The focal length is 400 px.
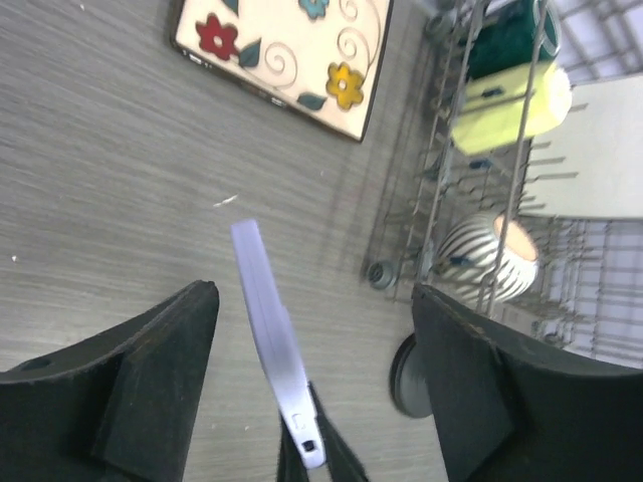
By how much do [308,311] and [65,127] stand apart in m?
0.264

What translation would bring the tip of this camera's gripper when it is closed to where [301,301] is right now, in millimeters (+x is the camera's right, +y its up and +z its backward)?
(-18, -42, -255)

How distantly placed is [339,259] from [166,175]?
19.8 cm

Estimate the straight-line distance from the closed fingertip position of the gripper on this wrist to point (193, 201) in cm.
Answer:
22.1

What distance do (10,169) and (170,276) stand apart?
130mm

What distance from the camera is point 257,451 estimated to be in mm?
378

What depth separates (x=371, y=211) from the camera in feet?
1.506

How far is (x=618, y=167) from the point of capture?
50.8 cm

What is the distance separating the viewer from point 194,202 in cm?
33.5

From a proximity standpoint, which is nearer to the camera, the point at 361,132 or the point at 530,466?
the point at 530,466

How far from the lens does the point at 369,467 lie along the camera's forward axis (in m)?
0.468

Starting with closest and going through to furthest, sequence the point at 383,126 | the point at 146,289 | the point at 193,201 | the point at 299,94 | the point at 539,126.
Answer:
the point at 146,289 < the point at 193,201 < the point at 299,94 < the point at 539,126 < the point at 383,126

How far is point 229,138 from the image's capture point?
0.353 m

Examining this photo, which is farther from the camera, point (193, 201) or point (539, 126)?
point (539, 126)

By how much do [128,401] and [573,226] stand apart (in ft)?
2.878

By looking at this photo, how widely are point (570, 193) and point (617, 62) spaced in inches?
9.15

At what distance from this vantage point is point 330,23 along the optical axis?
0.403 m

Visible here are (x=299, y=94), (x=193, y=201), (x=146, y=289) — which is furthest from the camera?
(x=299, y=94)

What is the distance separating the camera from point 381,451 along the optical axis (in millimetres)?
479

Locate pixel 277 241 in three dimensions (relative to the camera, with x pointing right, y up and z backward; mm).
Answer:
(-43, 2, -385)

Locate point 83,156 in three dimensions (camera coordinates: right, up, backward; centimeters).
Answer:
(-17.5, 6.4, -28.6)

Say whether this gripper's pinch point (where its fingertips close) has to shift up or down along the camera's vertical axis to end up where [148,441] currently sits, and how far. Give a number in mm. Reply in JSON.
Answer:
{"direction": "down", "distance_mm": 26}

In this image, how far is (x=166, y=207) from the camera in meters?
0.322

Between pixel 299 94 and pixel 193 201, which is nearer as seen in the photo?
pixel 193 201

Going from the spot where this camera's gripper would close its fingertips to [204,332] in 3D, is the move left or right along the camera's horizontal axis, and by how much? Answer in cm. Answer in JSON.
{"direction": "left", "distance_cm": 3.6}

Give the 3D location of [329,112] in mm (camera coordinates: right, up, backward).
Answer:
(7, 132, -399)

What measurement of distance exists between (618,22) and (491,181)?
0.831ft
